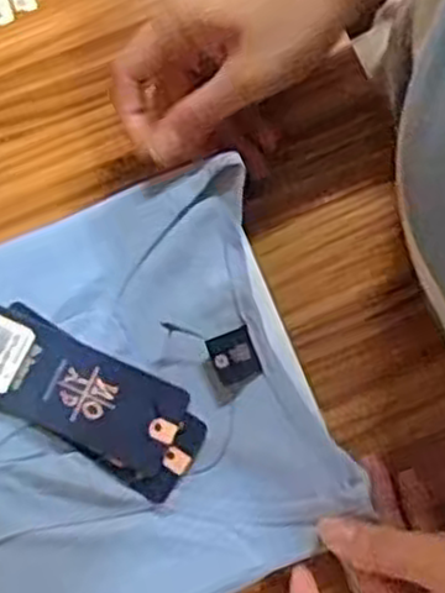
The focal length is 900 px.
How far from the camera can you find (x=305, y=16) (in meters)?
0.438

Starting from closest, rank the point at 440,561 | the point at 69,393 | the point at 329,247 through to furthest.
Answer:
1. the point at 440,561
2. the point at 69,393
3. the point at 329,247

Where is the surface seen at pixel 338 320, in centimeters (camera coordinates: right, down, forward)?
(6.3, 1.3, 49.4)

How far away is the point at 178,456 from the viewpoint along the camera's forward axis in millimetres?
446

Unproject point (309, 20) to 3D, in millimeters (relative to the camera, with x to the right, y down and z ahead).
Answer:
(43, -137, 439)

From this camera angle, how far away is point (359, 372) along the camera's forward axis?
0.488 metres

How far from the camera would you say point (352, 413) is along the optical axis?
1.582 feet

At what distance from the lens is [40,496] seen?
1.458 ft

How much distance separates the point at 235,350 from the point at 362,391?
0.078m

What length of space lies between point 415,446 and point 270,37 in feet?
0.731

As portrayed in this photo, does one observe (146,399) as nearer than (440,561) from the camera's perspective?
No

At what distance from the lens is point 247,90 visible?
0.447 m

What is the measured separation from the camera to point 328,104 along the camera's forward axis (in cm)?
52.1

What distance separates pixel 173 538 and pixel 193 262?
0.135 metres

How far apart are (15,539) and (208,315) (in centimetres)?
14.2

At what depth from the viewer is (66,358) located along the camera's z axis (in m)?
0.455

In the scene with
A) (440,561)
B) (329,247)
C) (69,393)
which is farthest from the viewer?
(329,247)

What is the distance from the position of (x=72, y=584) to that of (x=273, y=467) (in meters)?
0.110

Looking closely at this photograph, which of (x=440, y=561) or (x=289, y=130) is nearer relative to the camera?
(x=440, y=561)

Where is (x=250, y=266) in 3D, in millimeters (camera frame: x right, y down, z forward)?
(14, -16, 463)

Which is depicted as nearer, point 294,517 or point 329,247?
point 294,517

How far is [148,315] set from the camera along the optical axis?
460 millimetres

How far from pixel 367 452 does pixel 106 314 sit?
0.153m
